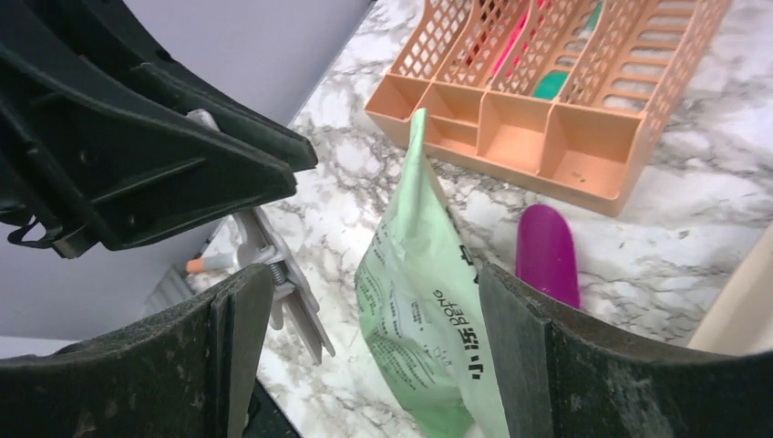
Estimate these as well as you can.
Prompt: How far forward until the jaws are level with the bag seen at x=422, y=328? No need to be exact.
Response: 7 centimeters.

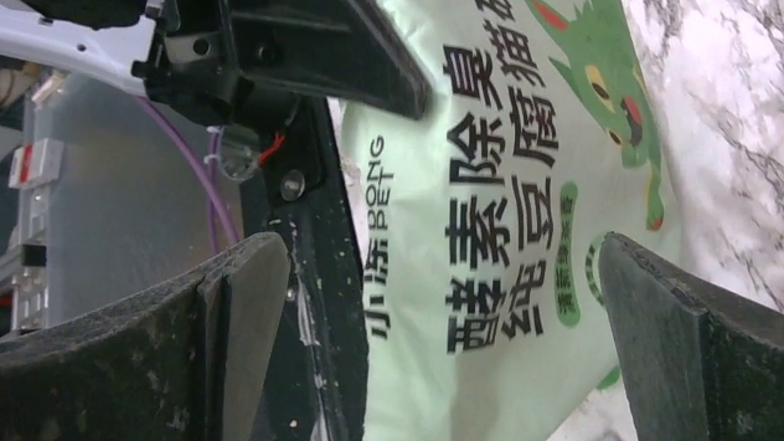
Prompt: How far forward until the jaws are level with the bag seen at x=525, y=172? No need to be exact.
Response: 4 centimeters.

